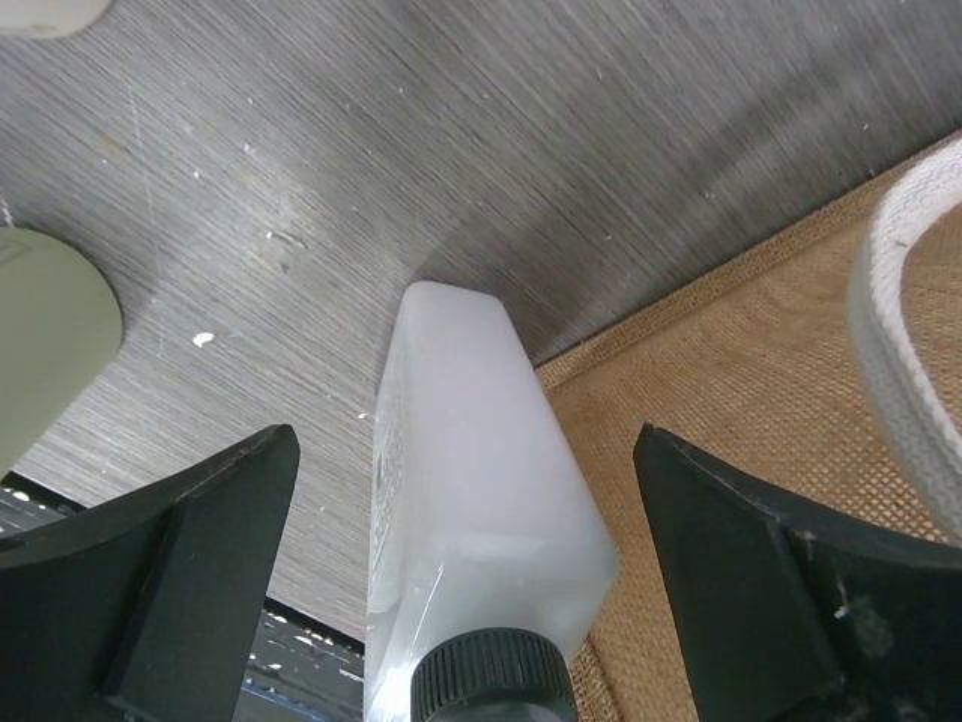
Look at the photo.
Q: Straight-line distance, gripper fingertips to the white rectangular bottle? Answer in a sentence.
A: The distance separating the white rectangular bottle from the fingertips is 3.2 centimetres.
